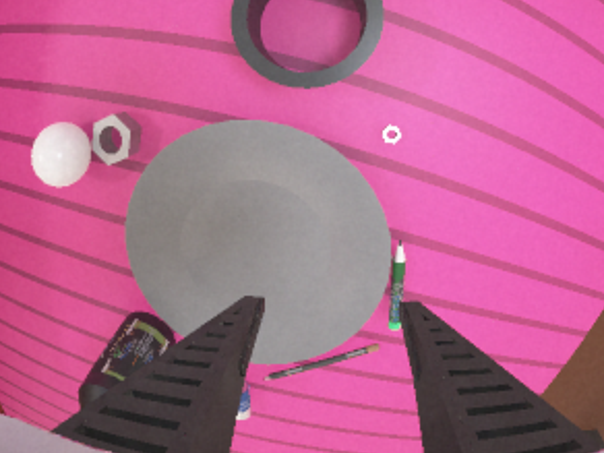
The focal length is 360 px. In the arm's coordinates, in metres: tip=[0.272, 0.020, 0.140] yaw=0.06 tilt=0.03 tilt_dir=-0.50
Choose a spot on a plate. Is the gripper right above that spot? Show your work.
Plate: pixel (259, 236)
Spot straight below the gripper: (329, 161)
Offset right in the image ≈ -0.059 m
Offset up in the image ≈ -0.071 m
Image right, in the arm's axes = (cos(yaw), sin(yaw)) = (cos(0.06), sin(0.06)) = (0.998, 0.060)
Image up, in the arm's axes = (-sin(yaw), cos(yaw)) = (-0.060, 0.998)
Move = offset right * image right + offset up * image up = -0.059 * (0.998, 0.060) + (-0.071) * (-0.060, 0.998) = (-0.055, -0.074) m
Goal = tip + move = (0.272, 0.020) + (-0.055, -0.074) = (0.217, -0.054) m
Distance to move = sqrt((-0.055)^2 + (-0.074)^2) = 0.092 m
Lined up (within 0.02 m)? 0.092 >= 0.02, so no
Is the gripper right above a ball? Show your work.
Ball: pixel (61, 154)
Spot straight below the gripper: (329, 161)
Offset right in the image ≈ -0.215 m
Offset up in the image ≈ 0.021 m
Image right, in the arm's axes = (cos(yaw), sin(yaw)) = (cos(0.06), sin(0.06)) = (0.998, 0.060)
Image up, in the arm's axes = (-sin(yaw), cos(yaw)) = (-0.060, 0.998)
Move = offset right * image right + offset up * image up = -0.215 * (0.998, 0.060) + 0.021 * (-0.060, 0.998) = (-0.216, 0.008) m
Goal = tip + move = (0.272, 0.020) + (-0.216, 0.008) = (0.056, 0.028) m
Distance to move = sqrt((-0.216)^2 + 0.008^2) = 0.216 m
Lined up (within 0.02 m)? 0.216 >= 0.02, so no
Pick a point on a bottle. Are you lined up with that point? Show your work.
Bottle: pixel (127, 354)
Spot straight below the gripper: (329, 161)
Offset right in the image ≈ -0.187 m
Offset up in the image ≈ -0.166 m
Image right, in the arm's axes = (cos(yaw), sin(yaw)) = (cos(0.06), sin(0.06)) = (0.998, 0.060)
Image up, in the arm's axes = (-sin(yaw), cos(yaw)) = (-0.060, 0.998)
Move = offset right * image right + offset up * image up = -0.187 * (0.998, 0.060) + (-0.166) * (-0.060, 0.998) = (-0.177, -0.177) m
Goal = tip + move = (0.272, 0.020) + (-0.177, -0.177) = (0.095, -0.157) m
Distance to move = sqrt((-0.177)^2 + (-0.177)^2) = 0.250 m
Lined up (within 0.02 m)? 0.250 >= 0.02, so no
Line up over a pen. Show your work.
Pen: pixel (323, 363)
Spot straight below the gripper: (329, 161)
Offset right in the image ≈ -0.001 m
Offset up in the image ≈ -0.215 m
Image right, in the arm's axes = (cos(yaw), sin(yaw)) = (cos(0.06), sin(0.06)) = (0.998, 0.060)
Image up, in the arm's axes = (-sin(yaw), cos(yaw)) = (-0.060, 0.998)
Move = offset right * image right + offset up * image up = -0.001 * (0.998, 0.060) + (-0.215) * (-0.060, 0.998) = (0.012, -0.215) m
Goal = tip + move = (0.272, 0.020) + (0.012, -0.215) = (0.284, -0.195) m
Distance to move = sqrt(0.012^2 + (-0.215)^2) = 0.215 m
Lined up before moving (within 0.02 m)? 0.215 >= 0.02, so no
